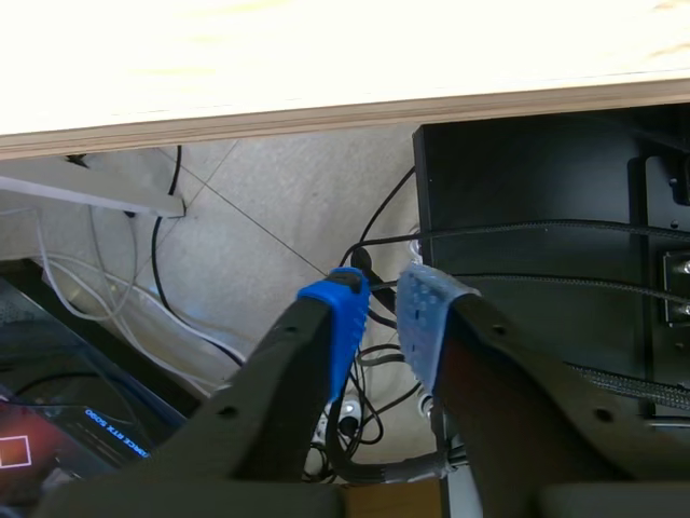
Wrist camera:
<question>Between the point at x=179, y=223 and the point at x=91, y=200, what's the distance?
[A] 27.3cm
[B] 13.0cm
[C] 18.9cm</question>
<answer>[A] 27.3cm</answer>
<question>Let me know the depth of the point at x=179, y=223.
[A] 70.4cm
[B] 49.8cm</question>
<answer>[A] 70.4cm</answer>
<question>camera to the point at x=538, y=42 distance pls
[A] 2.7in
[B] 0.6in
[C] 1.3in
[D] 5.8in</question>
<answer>[A] 2.7in</answer>
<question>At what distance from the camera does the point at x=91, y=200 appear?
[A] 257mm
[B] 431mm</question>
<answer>[B] 431mm</answer>
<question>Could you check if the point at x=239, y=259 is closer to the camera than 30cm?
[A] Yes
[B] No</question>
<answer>[B] No</answer>
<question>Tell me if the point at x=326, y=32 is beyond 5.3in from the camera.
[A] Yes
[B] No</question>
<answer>[B] No</answer>
